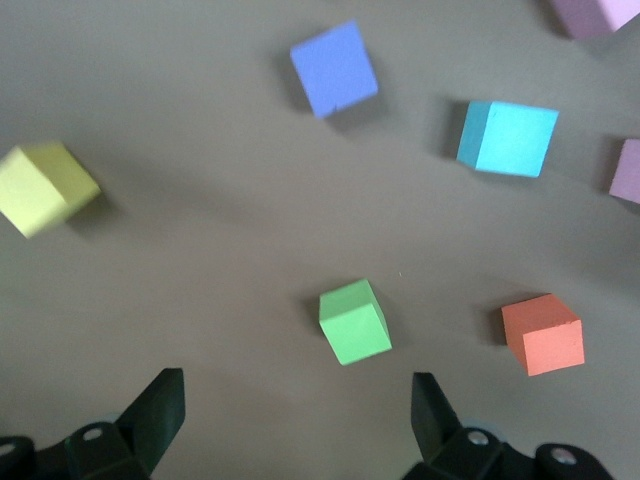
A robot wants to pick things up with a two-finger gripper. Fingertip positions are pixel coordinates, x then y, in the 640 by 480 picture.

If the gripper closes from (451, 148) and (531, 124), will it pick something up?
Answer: No

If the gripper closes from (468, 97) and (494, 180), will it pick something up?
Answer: Yes

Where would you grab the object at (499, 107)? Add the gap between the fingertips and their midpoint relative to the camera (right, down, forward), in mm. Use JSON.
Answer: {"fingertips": [[484, 180], [522, 93]], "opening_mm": 86, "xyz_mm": [175, -103, 375]}

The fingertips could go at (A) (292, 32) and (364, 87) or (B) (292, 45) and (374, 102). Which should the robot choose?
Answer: B

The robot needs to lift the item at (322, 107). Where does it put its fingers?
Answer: [[294, 92], [375, 55]]

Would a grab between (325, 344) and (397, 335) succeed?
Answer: Yes

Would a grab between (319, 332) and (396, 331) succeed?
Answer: Yes

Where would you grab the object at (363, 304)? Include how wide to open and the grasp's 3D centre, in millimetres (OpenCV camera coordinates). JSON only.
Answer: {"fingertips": [[321, 332], [388, 308]], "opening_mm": 82, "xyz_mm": [36, 87, 440]}

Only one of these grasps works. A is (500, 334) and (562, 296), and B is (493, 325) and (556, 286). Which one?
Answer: A

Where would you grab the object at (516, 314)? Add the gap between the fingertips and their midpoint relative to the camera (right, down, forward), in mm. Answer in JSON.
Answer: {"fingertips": [[508, 357], [573, 308]], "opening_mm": 90, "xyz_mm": [252, 103, 445]}

